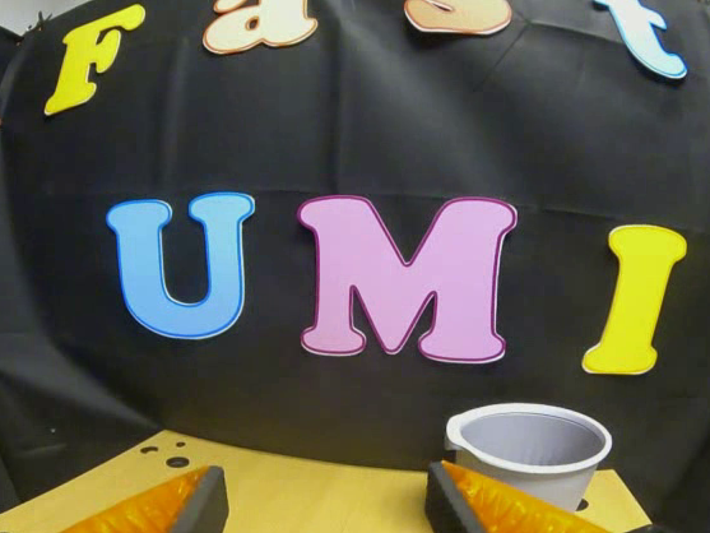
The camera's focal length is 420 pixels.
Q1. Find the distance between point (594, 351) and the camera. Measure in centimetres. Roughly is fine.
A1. 57 centimetres

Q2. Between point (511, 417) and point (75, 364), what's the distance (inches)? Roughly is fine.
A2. 34 inches

